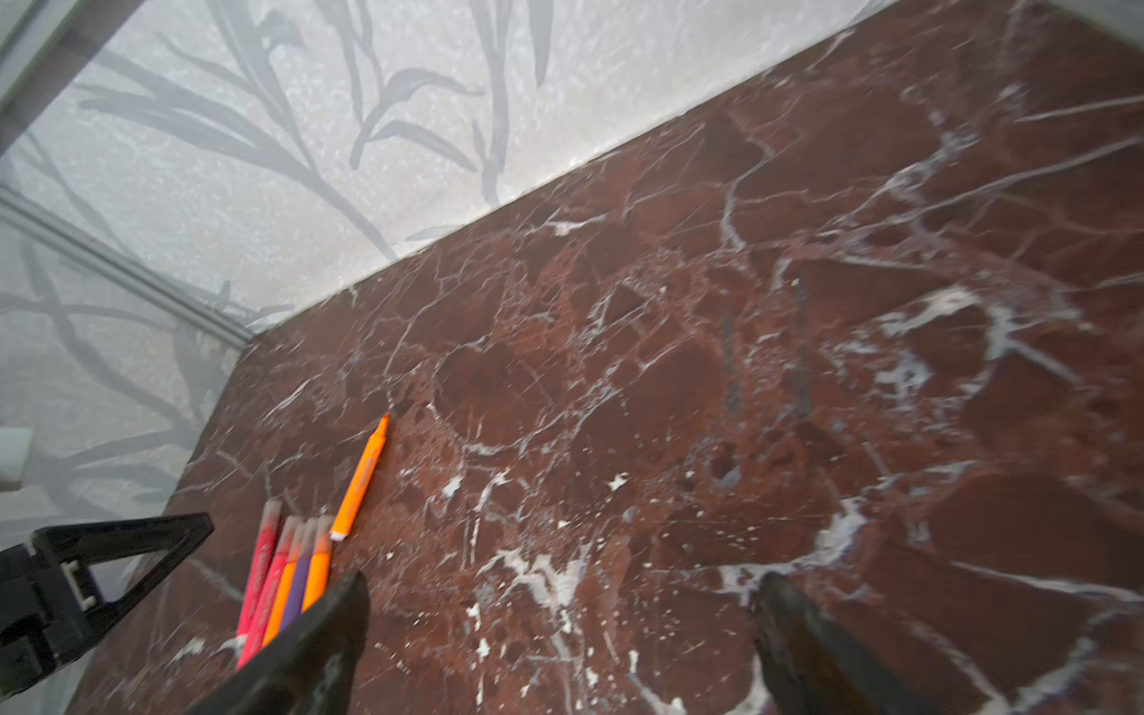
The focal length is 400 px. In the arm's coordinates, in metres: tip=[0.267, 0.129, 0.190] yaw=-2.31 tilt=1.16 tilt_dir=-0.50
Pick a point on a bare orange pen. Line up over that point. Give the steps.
Bare orange pen: at (363, 475)
Spot straight below the gripper: (712, 636)
Gap right in the image ≈ -0.311 m
Gap up in the image ≈ 0.143 m
Image right, in the arm's axes = (cos(yaw), sin(yaw)) = (cos(-2.31), sin(-2.31)) = (-0.674, -0.739)
Image up, in the arm's axes = (-sin(yaw), cos(yaw)) = (0.739, -0.674)
Move = gap right × image right + gap up × image up = -0.311 × (-0.674, -0.739) + 0.143 × (0.739, -0.674) = (0.315, 0.133) m
New position = tip + move = (0.267, 0.129) + (0.315, 0.133) = (0.582, 0.262) m
Distance to move = √(0.315² + 0.133²) = 0.342 m
Lined up already (within 0.02 m)? 0.342 ≥ 0.02, so no
